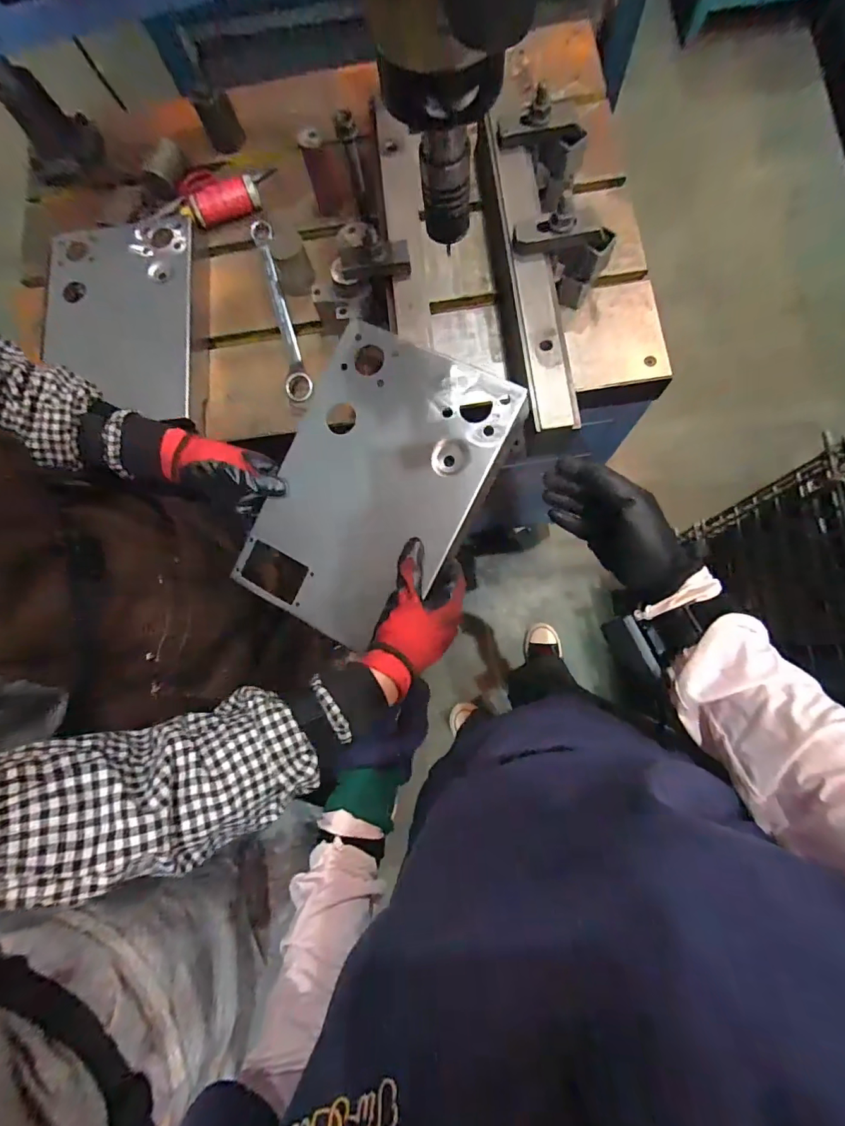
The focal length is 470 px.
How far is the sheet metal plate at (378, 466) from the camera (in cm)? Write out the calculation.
Opposite edges: (446, 355), (310, 626)
Real size ≈ 30.8 cm
Apparent size = √((446 − 310)² + (626 − 355)²) = 303 px
Distance from the camera = focal length × real size ÷ apparent size = 470 × 30.8 ÷ 303 = 47.8 cm
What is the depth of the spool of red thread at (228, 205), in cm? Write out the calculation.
Opposite edges: (189, 211), (258, 191)
Real size ≈ 10.2 cm
Apparent size = √((258 − 189)² + (211 − 191)²) = 72 px
Distance from the camera = focal length × real size ÷ apparent size = 470 × 10.2 ÷ 72 = 66.6 cm
